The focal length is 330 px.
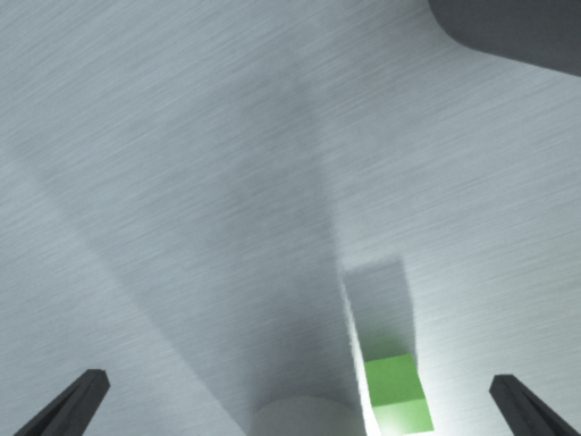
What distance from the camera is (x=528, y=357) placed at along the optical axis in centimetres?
14.1

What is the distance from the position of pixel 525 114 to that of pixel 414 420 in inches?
4.64

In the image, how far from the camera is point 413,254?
0.122m

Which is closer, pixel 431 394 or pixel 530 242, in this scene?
pixel 530 242

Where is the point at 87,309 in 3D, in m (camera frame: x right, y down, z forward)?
(-0.088, 0.039, 0.143)

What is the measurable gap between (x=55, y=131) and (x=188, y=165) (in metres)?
0.045

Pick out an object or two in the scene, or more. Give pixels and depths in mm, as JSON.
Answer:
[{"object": "block", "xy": [397, 396], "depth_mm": 129}]

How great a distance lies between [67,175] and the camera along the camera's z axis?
11.5cm

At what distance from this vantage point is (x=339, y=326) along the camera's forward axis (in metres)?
0.139

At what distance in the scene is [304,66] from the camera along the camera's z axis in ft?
0.315

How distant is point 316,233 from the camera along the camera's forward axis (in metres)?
0.120

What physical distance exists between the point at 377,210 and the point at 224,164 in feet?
0.180

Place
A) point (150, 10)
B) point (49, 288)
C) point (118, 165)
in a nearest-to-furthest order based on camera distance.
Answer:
1. point (150, 10)
2. point (118, 165)
3. point (49, 288)

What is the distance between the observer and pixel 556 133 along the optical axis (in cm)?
10.1

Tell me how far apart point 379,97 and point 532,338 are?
12.0cm

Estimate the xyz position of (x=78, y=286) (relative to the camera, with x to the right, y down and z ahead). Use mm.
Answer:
(-88, 29, 137)

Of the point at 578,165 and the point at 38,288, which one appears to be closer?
the point at 578,165

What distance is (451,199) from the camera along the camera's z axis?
11.2 cm
